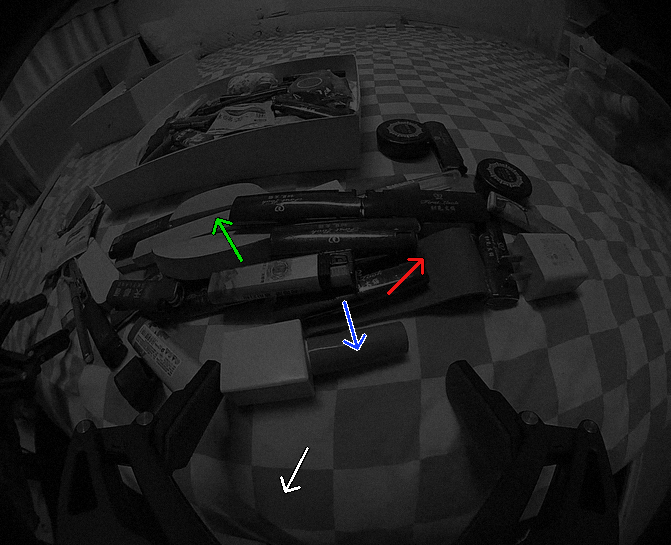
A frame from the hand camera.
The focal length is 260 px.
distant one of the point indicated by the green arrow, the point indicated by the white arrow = The point indicated by the green arrow.
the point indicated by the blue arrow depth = 4.4 in.
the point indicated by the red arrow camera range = 5.3 in.
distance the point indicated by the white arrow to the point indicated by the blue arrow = 3.1 in.
